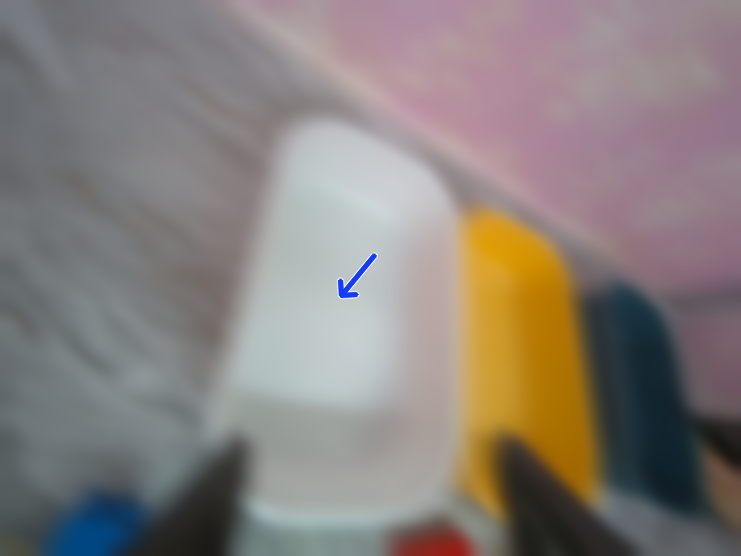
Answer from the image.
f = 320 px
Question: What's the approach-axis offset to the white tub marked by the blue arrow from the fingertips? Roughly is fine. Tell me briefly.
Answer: About 18 cm, forward only.

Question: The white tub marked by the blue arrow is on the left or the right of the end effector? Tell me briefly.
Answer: left

